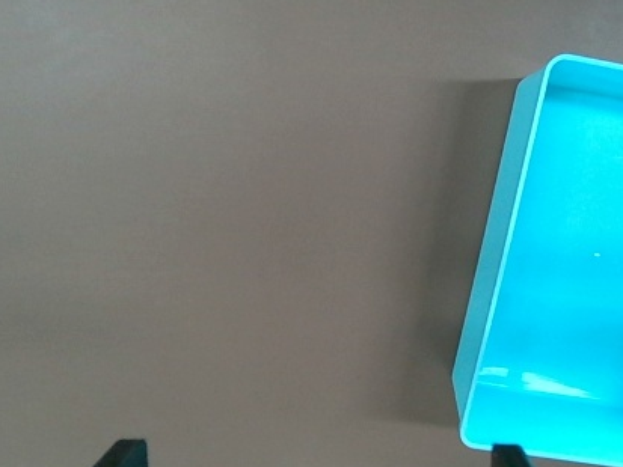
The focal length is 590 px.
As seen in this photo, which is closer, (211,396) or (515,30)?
(515,30)

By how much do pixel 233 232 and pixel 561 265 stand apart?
31.3 centimetres

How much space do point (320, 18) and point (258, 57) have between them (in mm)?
64

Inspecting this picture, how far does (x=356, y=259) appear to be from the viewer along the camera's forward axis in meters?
0.55

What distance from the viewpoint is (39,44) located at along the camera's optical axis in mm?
531

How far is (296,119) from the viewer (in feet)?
1.74

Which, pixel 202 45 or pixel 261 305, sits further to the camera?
pixel 261 305

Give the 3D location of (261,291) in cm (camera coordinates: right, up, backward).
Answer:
(-4.6, -5.5, -56.2)

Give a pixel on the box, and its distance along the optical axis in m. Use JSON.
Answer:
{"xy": [495, 256], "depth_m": 0.465}

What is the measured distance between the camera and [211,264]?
1.835ft

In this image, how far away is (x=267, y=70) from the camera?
52.2 centimetres

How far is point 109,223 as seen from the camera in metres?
0.56

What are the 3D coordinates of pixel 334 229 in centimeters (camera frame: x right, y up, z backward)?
(2.2, 0.3, -54.6)

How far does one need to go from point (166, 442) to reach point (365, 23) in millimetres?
449

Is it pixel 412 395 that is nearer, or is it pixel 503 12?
pixel 503 12

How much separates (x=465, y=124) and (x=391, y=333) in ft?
0.69

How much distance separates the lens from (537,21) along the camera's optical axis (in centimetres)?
49.9

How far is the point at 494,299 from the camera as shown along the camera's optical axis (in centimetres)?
44.2
